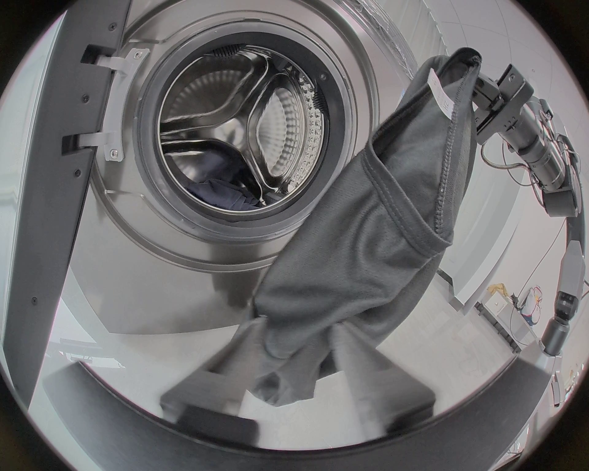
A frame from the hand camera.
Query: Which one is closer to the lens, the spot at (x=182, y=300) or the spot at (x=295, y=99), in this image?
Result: the spot at (x=182, y=300)
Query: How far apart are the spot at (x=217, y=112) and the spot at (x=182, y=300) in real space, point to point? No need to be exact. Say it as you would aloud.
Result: forty-five centimetres
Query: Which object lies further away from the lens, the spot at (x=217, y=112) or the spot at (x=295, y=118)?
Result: the spot at (x=295, y=118)
